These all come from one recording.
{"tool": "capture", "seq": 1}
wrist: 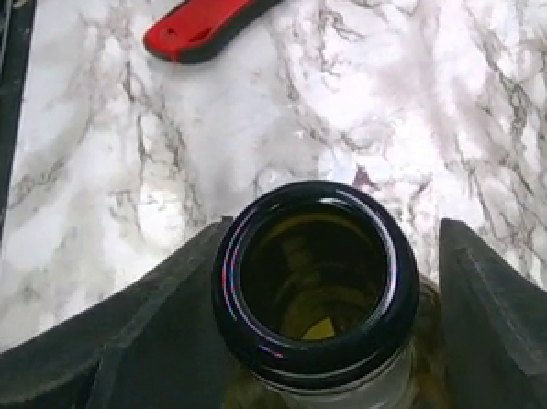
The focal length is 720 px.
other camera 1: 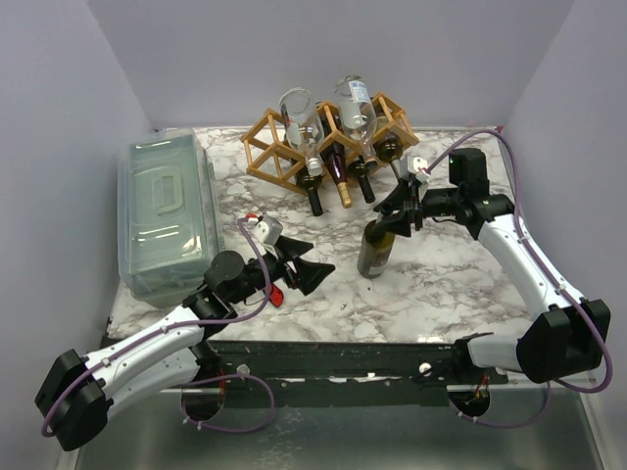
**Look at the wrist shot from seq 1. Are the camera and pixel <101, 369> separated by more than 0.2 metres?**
no

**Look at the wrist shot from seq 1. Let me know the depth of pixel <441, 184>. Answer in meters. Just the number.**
0.405

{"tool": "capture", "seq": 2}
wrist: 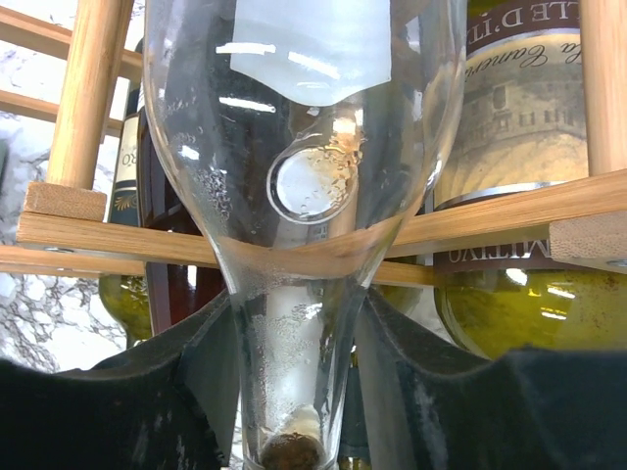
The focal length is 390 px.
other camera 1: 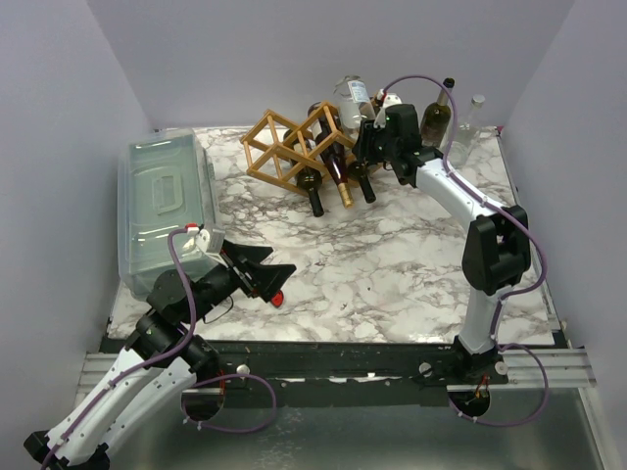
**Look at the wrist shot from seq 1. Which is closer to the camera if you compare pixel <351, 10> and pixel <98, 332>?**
pixel <98, 332>

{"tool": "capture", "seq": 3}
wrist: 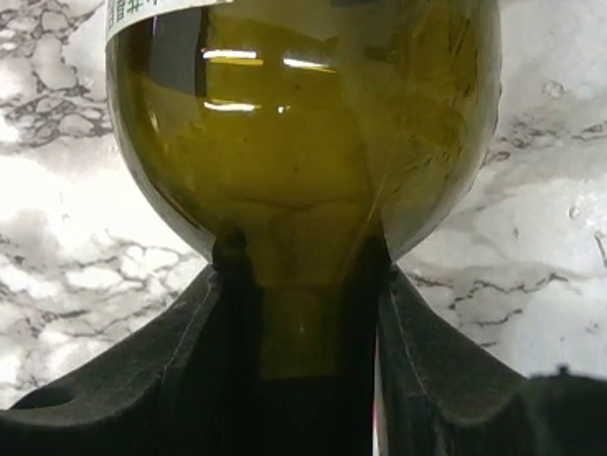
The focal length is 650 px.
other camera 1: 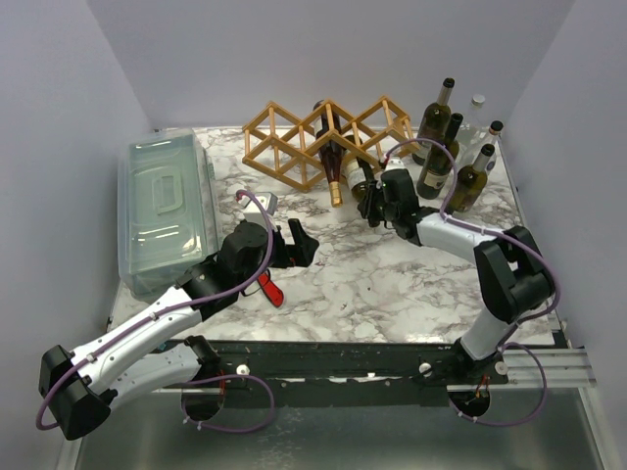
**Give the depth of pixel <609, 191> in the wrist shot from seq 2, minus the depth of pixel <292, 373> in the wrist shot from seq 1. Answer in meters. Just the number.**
-0.027

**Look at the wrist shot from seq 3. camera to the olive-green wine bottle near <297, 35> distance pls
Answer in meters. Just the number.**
0.092

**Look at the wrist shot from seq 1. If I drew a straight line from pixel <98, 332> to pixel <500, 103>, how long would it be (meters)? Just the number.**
0.368

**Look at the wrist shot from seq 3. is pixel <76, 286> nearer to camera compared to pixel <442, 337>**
no

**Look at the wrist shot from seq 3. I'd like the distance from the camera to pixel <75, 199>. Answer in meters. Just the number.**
0.255

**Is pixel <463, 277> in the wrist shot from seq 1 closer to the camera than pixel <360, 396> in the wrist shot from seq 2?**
yes

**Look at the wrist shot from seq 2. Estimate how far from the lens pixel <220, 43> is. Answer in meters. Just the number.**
0.082

